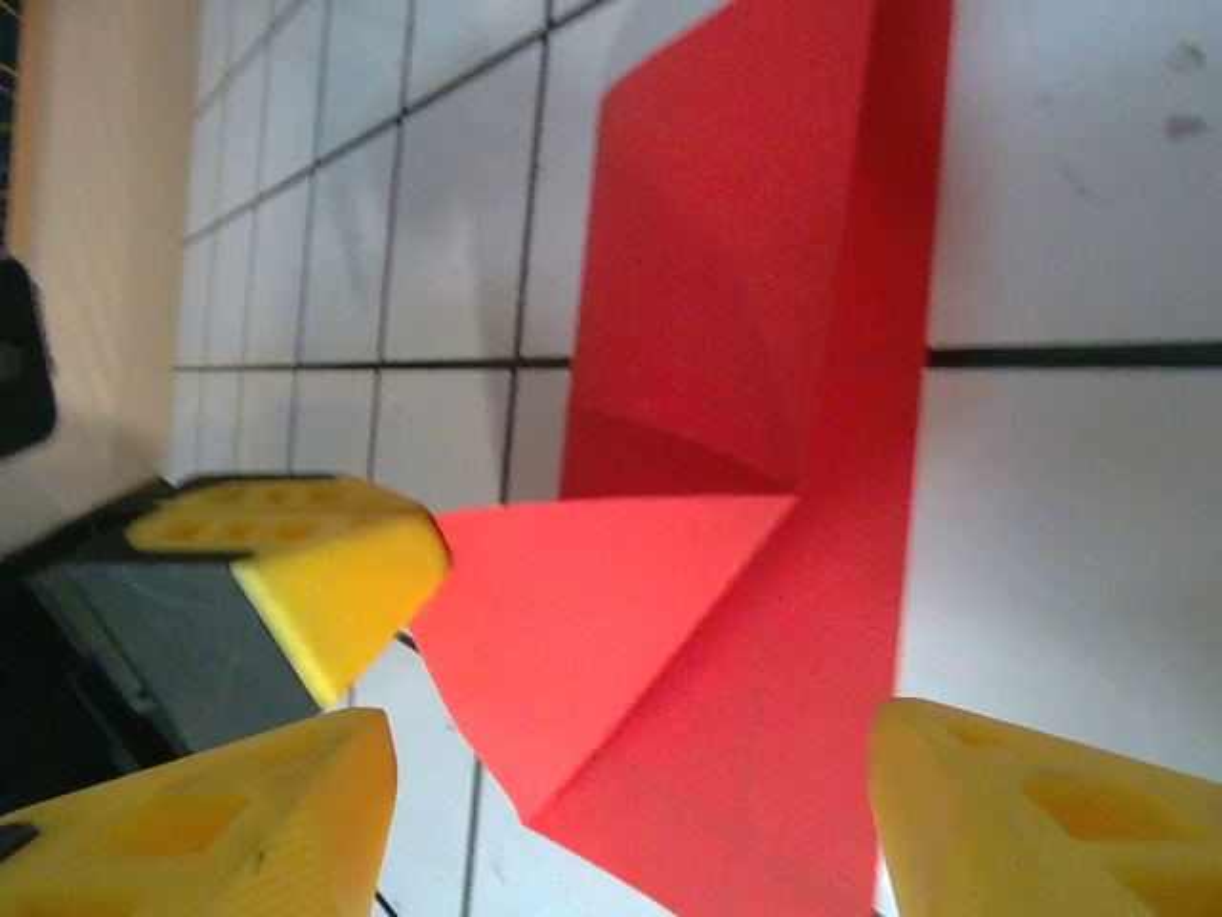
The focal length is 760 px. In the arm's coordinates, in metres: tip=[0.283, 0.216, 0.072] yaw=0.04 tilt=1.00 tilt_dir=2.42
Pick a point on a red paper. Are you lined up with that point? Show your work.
Red paper: at (749, 358)
Where the gripper would land if lowered vertically: (887, 692)
Error right in the image: about -0.024 m
Error up in the image: about 0.067 m
Image right, in the arm's axes = (cos(yaw), sin(yaw)) = (cos(0.04), sin(0.04)) = (0.999, 0.040)
Image up, in the arm's axes = (-sin(yaw), cos(yaw)) = (-0.040, 0.999)
Move = error right * image right + error up * image up = -0.024 * (0.999, 0.040) + 0.067 * (-0.040, 0.999) = (-0.027, 0.066) m
New position = tip + move = (0.283, 0.216) + (-0.027, 0.066) = (0.256, 0.282) m
Distance to move = sqrt((-0.027)^2 + 0.066^2) = 0.071 m
Lined up (within 0.02 m)? 0.071 >= 0.02, so no
